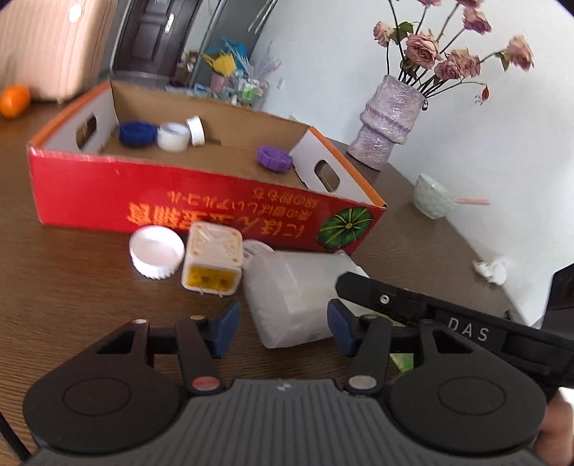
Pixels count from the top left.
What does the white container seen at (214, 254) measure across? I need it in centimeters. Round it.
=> 4
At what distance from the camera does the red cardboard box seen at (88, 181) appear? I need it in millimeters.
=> 147
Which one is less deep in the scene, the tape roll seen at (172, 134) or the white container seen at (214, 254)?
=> white container
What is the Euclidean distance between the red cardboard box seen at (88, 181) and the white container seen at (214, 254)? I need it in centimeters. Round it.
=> 11
